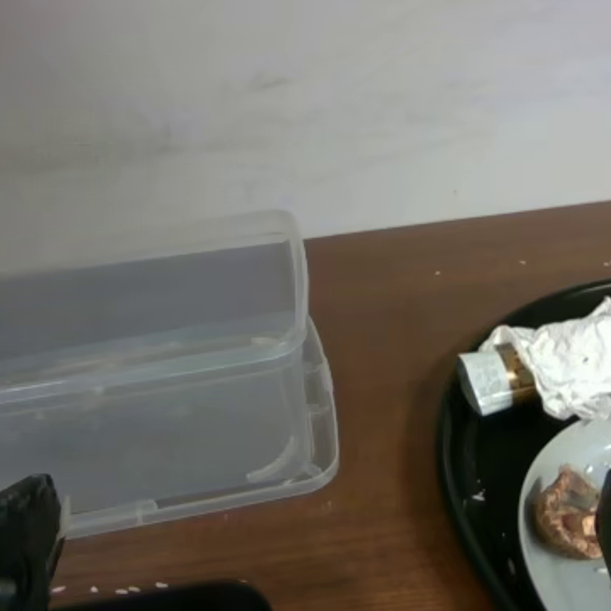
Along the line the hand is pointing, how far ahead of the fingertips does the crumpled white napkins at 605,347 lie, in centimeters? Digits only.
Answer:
21.2
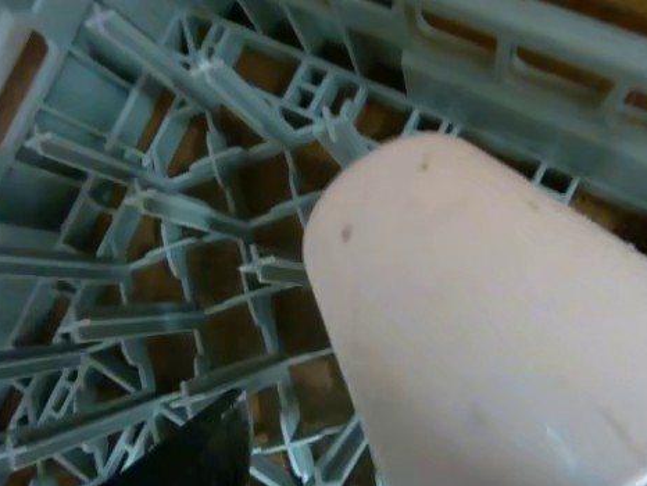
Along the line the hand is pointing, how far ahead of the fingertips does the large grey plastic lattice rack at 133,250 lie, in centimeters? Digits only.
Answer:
15.6
